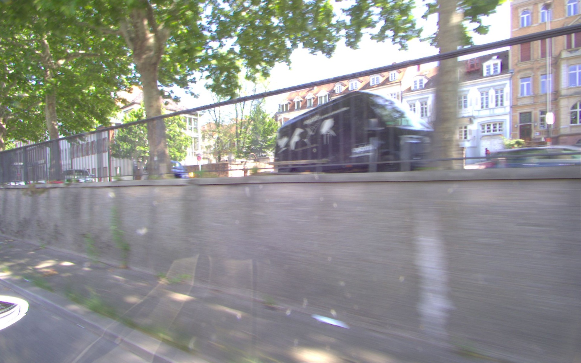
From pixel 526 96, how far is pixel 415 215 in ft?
4.01

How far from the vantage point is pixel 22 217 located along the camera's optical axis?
7.75 m

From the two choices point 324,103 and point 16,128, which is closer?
point 324,103

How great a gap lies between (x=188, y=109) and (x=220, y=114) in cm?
64

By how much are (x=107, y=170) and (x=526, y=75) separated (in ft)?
20.9

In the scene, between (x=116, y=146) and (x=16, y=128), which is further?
(x=16, y=128)

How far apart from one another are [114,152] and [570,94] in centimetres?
633

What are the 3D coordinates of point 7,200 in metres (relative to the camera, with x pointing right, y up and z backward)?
(-7.97, -0.36, -8.37)

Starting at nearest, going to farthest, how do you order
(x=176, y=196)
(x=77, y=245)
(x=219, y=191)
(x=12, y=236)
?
(x=219, y=191) < (x=176, y=196) < (x=77, y=245) < (x=12, y=236)

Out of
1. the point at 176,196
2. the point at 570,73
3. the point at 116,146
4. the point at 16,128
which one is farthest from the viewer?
the point at 16,128

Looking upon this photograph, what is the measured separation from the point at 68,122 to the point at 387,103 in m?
30.9

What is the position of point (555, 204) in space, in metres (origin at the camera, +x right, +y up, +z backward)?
(1.89, -0.12, -2.12)

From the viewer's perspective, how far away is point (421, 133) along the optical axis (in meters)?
6.40

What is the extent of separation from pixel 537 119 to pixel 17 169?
4271 cm

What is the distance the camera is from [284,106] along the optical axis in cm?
346

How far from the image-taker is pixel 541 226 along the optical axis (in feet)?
7.09

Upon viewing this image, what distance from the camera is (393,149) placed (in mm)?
6651

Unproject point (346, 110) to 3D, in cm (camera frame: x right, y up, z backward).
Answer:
(57, 76, -305)

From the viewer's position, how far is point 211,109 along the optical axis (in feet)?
13.9

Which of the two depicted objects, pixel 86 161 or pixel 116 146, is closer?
pixel 116 146

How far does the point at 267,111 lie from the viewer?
12.1 feet

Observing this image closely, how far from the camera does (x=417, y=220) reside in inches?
102

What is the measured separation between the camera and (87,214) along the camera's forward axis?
5830 mm
